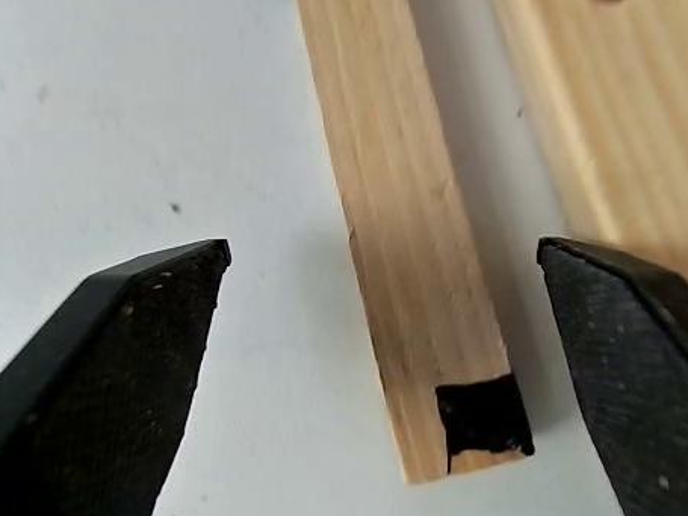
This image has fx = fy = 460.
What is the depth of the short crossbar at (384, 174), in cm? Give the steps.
Physical span ≈ 2.6 cm
Edges: (338, 187), (449, 157)
Span in the image = √((449 − 338)² + (187 − 157)²) = 115 px
Distance from the camera = focal length × physical span / span in the image = 460 × 2.6 / 115 = 10.4 cm
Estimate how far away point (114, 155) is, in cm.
11.8
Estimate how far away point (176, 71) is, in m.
0.12
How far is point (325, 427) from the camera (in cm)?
10.4
